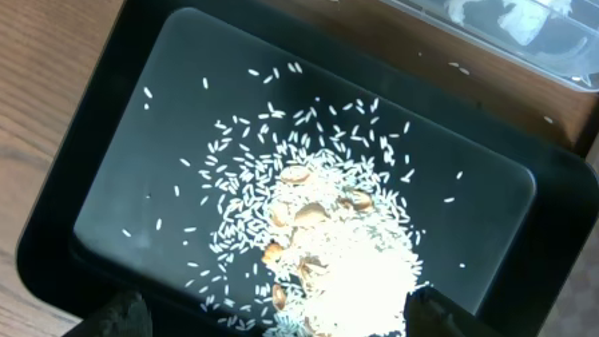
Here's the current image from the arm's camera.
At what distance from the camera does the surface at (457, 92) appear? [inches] The depth is 10.5 in.
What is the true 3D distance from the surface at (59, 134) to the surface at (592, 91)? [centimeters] Straight line: 32.3 cm.
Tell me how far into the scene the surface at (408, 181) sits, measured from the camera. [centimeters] Roughly 26.7 cm from the viewpoint.
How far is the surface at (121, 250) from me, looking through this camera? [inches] Looks like 10.1 in.
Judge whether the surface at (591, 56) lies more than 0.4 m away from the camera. No.
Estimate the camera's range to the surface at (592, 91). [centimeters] 27.2 cm from the camera.
